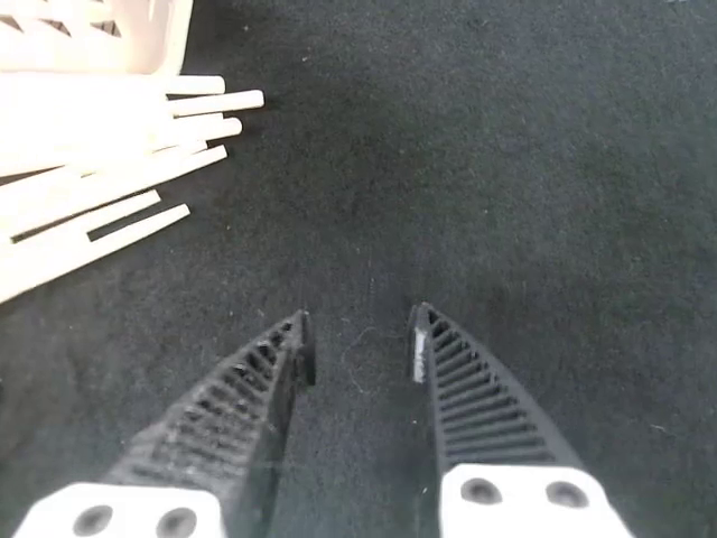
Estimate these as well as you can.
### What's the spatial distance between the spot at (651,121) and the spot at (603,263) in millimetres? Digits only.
68

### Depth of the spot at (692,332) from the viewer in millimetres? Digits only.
184

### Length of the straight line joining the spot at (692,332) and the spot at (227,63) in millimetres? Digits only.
205

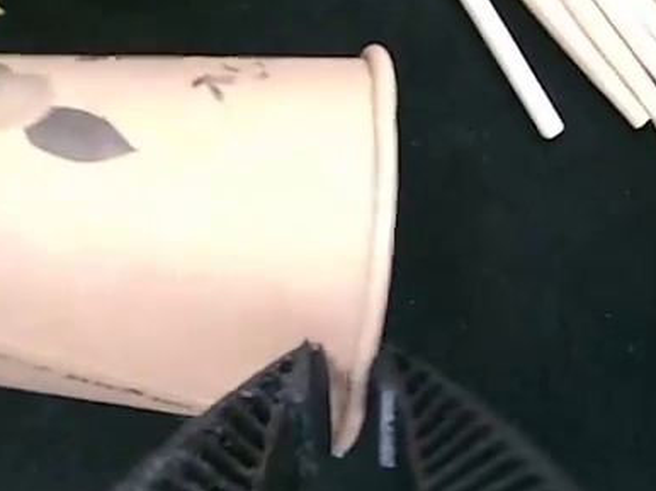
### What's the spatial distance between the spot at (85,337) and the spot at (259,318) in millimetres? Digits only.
30

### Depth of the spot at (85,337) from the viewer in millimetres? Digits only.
137

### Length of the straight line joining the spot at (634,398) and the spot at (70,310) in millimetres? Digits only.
144

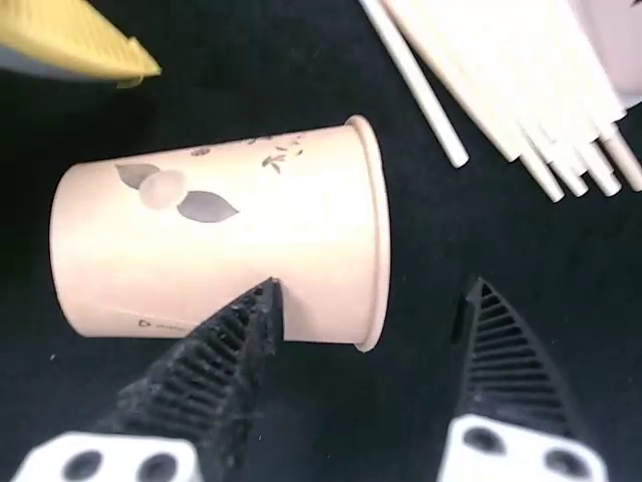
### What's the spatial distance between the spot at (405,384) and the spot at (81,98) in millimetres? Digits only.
169

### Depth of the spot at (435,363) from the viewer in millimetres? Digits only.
200

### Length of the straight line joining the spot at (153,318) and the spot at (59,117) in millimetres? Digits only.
80

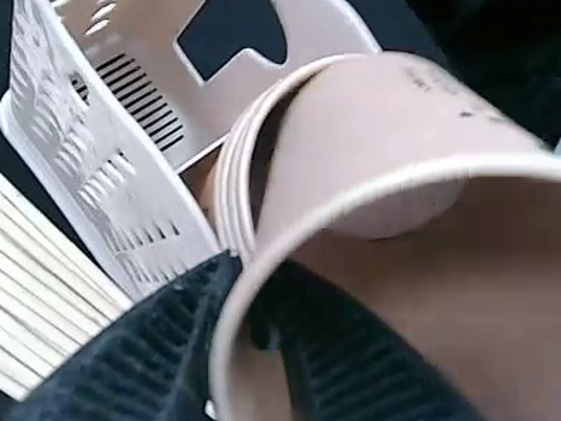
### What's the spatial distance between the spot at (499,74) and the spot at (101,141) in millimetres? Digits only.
707

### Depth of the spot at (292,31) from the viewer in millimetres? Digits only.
195

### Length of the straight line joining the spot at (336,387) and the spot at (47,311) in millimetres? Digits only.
219

